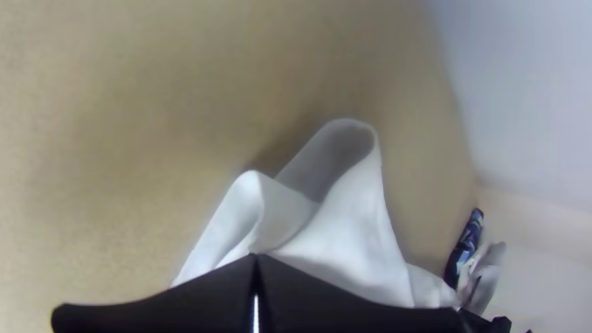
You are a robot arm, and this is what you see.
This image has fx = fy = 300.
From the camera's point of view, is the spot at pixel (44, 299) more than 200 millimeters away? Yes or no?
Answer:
no
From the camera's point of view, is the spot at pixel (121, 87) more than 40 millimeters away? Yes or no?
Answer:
yes
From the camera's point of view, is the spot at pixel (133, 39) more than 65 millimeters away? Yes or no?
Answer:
yes
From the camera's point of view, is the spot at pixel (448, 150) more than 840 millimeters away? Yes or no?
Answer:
no
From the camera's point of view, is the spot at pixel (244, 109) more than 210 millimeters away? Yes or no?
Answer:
no
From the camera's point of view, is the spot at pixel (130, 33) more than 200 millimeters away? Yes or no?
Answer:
no
